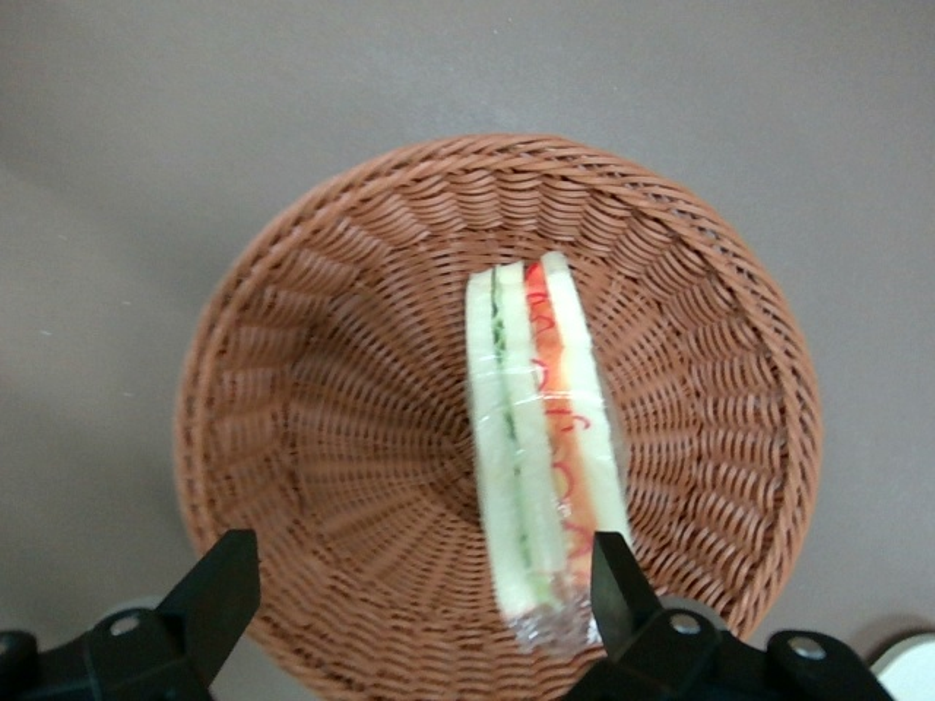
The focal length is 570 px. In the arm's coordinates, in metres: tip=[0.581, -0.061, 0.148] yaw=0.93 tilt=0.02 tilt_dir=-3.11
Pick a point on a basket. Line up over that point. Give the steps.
Basket: pixel (294, 380)
Spot straight below the gripper: (449, 421)
Error right in the image ≈ -0.081 m
Error up in the image ≈ 0.020 m
Image right, in the arm's axes = (cos(yaw), sin(yaw)) = (cos(0.93), sin(0.93)) = (0.598, 0.802)
Image up, in the arm's axes = (-sin(yaw), cos(yaw)) = (-0.802, 0.598)
Move = error right × image right + error up × image up = -0.081 × (0.598, 0.802) + 0.020 × (-0.802, 0.598) = (-0.064, -0.053) m
Target = tip + move = (0.581, -0.061) + (-0.064, -0.053) = (0.517, -0.114) m
Distance to move = √((-0.064)² + (-0.053)²) = 0.083 m
Lined up before moving (within 0.02 m)? 0.083 ≥ 0.02, so no
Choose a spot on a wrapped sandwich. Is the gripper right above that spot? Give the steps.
Wrapped sandwich: pixel (539, 453)
Spot straight below the gripper: (449, 421)
Error right in the image ≈ 0.037 m
Error up in the image ≈ 0.010 m, ignoring height (the point only appears below the landing spot because of the viewpoint)
Image right, in the arm's axes = (cos(yaw), sin(yaw)) = (cos(0.93), sin(0.93)) = (0.598, 0.802)
Image up, in the arm's axes = (-sin(yaw), cos(yaw)) = (-0.802, 0.598)
Move = error right × image right + error up × image up = 0.037 × (0.598, 0.802) + 0.010 × (-0.802, 0.598) = (0.014, 0.036) m
Target = tip + move = (0.581, -0.061) + (0.014, 0.036) = (0.595, -0.025) m
Distance to move = √(0.014² + 0.036²) = 0.039 m
Lined up (within 0.02 m)? 0.039 ≥ 0.02, so no
